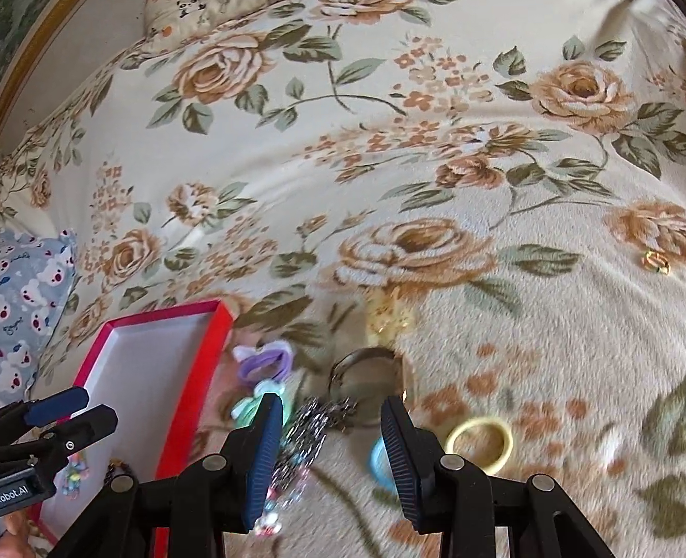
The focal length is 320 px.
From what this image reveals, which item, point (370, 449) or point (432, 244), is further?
point (432, 244)

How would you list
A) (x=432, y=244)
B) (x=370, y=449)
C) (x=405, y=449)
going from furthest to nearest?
1. (x=432, y=244)
2. (x=370, y=449)
3. (x=405, y=449)

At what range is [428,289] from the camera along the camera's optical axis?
0.803 ft

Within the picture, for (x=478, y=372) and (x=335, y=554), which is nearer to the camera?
(x=335, y=554)

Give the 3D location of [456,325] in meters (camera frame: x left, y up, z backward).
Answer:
(-0.080, -0.031, -0.211)

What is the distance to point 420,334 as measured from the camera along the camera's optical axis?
218mm

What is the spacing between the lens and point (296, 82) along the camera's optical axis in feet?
1.396

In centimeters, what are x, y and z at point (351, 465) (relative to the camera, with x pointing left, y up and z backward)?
(-0.6, -10.9, -16.5)

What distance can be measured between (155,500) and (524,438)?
17.4cm

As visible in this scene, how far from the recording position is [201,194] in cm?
49.5

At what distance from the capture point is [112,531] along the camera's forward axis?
0.038 meters

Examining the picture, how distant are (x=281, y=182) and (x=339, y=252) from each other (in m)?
0.226

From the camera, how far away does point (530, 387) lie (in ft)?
0.521

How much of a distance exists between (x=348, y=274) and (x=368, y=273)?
2.0 centimetres

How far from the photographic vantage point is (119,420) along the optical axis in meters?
0.244

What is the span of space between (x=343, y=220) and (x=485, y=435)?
0.901 feet

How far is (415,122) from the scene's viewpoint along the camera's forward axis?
425mm

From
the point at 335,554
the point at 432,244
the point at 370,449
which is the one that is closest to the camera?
the point at 335,554

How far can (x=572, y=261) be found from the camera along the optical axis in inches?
8.32

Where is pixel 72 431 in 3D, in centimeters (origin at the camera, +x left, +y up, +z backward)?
(14.8, -7.7, -11.0)

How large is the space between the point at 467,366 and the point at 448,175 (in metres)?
0.259

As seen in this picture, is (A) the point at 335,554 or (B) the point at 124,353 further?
(B) the point at 124,353

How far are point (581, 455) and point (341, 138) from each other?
473 millimetres
